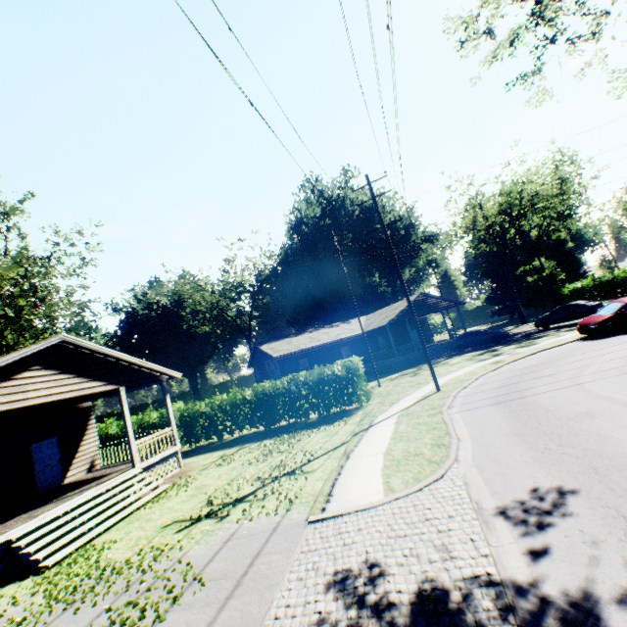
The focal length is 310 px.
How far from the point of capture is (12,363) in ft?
33.2

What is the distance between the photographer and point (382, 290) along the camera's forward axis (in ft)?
152

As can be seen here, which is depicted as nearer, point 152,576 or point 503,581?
point 503,581

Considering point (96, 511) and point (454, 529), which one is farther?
point (96, 511)

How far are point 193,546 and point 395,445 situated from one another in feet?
19.6

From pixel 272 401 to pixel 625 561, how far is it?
15.7m

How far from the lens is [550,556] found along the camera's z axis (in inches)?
162

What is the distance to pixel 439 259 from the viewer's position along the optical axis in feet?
230

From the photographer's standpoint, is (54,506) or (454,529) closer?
(454,529)

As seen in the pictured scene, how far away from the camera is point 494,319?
7256 centimetres

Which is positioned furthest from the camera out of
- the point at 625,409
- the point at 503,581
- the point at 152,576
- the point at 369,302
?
the point at 369,302

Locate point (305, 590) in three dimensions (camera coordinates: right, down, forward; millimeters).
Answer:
(-128, 4252, 4816)

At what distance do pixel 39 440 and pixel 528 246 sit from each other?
62.2 metres

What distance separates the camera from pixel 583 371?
11891 mm

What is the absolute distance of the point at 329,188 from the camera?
48.2 meters

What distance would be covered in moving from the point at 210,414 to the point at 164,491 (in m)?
7.12

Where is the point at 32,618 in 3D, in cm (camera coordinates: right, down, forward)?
(-558, 607, 623)

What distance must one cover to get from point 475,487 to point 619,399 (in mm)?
5621

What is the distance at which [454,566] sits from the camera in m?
4.40

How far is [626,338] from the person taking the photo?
15.3 m

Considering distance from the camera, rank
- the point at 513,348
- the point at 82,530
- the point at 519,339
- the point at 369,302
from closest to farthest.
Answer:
the point at 82,530 < the point at 513,348 < the point at 519,339 < the point at 369,302

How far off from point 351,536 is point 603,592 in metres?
3.59

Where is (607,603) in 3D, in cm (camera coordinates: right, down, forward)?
(313, 308, 333)
